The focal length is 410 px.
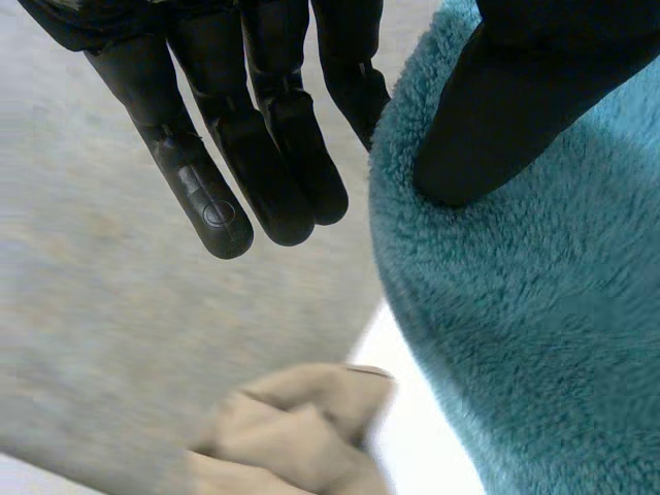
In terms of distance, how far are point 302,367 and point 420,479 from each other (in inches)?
7.36

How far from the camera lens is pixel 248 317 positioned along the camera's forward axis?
59.9cm

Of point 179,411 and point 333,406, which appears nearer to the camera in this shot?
point 333,406

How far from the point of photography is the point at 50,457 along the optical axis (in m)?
0.547

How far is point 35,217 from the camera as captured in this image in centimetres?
52.4

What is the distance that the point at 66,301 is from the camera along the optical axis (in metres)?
0.539

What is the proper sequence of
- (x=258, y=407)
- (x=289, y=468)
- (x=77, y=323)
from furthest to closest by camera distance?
(x=77, y=323)
(x=258, y=407)
(x=289, y=468)

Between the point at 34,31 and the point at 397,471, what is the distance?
672mm

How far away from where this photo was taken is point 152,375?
57.2 centimetres

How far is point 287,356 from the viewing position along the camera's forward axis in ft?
2.026

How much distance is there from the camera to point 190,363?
58.4cm

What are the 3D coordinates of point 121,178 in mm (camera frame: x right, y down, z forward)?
(-285, -98, 545)

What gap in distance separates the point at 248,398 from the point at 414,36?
57.8 centimetres

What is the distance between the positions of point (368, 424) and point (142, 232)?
38.9 cm

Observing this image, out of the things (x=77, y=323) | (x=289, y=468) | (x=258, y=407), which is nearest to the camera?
(x=289, y=468)

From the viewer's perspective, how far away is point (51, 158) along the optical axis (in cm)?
52.4

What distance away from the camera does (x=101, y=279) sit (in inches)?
21.58

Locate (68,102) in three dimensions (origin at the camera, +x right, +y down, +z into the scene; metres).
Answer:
(-0.343, -0.194, 0.524)

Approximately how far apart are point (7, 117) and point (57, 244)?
0.170m

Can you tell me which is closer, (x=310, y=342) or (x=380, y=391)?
(x=380, y=391)

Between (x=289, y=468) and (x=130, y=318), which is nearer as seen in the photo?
(x=289, y=468)

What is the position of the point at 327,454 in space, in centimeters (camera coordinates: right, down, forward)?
(-0.3, 18.2, 35.9)

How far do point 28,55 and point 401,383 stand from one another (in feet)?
2.026
